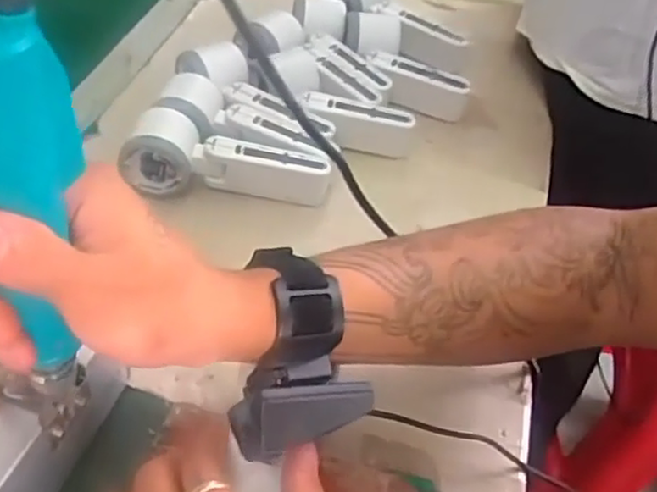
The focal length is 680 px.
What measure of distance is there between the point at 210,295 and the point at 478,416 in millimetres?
241

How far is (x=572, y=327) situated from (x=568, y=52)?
358 mm

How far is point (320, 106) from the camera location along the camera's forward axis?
0.59m

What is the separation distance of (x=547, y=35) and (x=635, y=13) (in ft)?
0.26

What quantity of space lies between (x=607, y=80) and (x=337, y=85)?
24.6cm

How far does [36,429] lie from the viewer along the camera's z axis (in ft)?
1.08

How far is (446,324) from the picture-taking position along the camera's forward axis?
0.36 m

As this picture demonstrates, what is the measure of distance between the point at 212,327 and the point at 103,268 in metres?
0.06

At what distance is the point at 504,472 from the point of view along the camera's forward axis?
435 millimetres

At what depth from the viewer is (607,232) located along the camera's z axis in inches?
15.08

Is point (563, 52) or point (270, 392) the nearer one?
point (270, 392)

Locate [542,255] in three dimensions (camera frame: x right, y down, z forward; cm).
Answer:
(11.3, 0.4, 37.4)

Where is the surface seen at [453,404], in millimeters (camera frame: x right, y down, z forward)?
(80, 103, 460)

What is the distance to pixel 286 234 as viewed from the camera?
22.46 inches

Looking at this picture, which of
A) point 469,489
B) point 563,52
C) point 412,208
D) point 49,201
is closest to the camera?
point 49,201

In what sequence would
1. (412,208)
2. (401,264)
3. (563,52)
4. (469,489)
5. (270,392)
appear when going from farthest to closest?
(563,52)
(412,208)
(469,489)
(401,264)
(270,392)

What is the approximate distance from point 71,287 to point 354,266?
0.488ft

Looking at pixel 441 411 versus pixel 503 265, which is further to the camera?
pixel 441 411

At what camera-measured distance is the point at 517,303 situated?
0.37 metres

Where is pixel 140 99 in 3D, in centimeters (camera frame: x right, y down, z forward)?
(-18.3, -14.3, 64.4)

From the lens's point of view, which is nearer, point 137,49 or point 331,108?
point 331,108

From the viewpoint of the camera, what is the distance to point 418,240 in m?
0.37

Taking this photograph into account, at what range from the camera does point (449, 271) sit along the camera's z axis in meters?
0.36
